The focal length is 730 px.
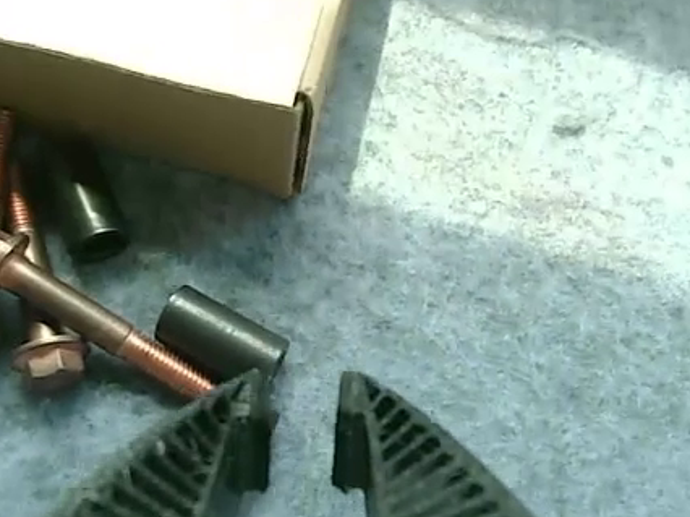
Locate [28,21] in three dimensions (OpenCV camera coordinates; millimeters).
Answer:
(-105, -79, 240)

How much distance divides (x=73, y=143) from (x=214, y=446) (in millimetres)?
140

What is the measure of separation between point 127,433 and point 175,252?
5.5 centimetres

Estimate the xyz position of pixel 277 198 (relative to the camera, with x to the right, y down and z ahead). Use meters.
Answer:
(-0.021, -0.019, 0.231)

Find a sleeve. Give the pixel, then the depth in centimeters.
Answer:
(221, 334), 19.6 centimeters

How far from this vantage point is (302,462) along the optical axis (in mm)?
202

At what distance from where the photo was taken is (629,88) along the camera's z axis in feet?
0.872

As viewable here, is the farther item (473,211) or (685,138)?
(685,138)

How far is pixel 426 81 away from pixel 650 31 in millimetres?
91

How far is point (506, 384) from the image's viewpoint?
0.219 metres

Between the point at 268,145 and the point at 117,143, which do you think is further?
the point at 117,143

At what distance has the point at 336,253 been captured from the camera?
0.742 ft

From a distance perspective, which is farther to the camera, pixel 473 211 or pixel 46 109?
pixel 473 211

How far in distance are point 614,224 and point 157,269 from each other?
0.148m

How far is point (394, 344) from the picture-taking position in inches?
8.58

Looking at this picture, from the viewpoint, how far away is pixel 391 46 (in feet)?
0.851

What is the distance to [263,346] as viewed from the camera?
0.196 metres

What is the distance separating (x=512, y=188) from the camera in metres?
0.244
